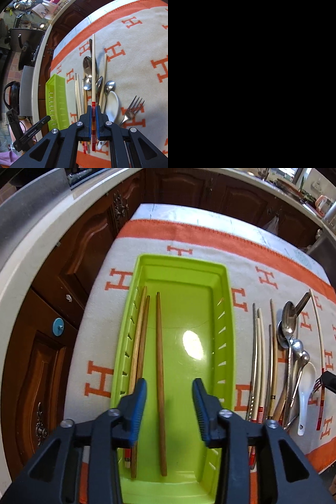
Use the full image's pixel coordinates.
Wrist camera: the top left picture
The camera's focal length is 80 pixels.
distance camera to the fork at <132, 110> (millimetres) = 119
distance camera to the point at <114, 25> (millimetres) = 173
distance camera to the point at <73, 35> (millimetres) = 343
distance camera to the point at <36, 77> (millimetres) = 461
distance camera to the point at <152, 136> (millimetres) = 77
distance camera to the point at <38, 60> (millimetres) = 497
